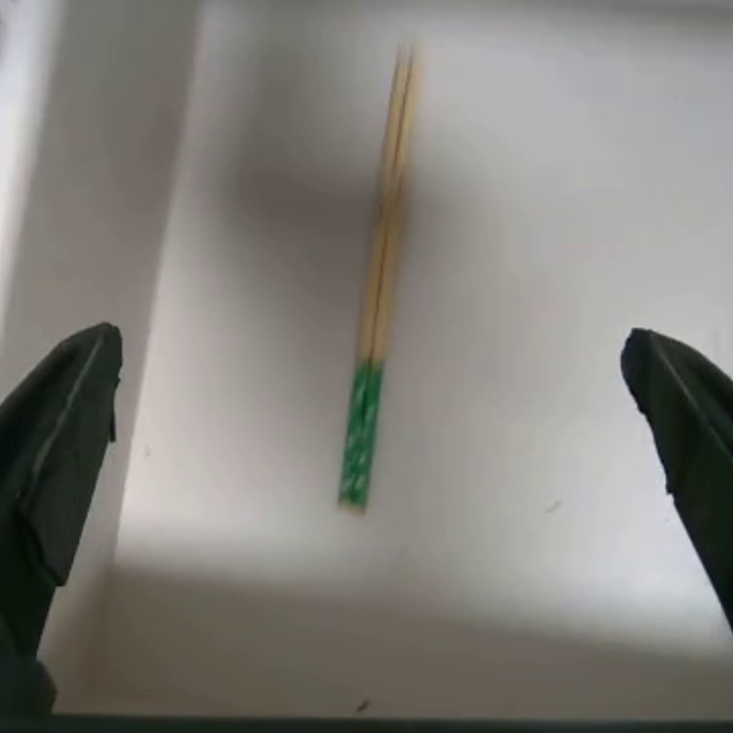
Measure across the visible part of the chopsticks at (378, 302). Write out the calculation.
Physical size ~ 23.6 cm
Edges: (351, 507), (412, 47)
Size in the image = sqrt((412 - 351)**2 + (507 - 47)**2) = 464 px
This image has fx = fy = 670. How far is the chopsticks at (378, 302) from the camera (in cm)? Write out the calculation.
Distance = focal length * physical size / size in the image = 670 * 23.6 / 464 = 34.1 cm
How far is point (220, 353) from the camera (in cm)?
33.4
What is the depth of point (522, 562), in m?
0.32
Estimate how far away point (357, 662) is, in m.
0.32
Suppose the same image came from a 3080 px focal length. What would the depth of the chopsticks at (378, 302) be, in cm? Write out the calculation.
Distance = focal length * physical size / size in the image = 3080 * 23.6 / 464 = 156.7 cm
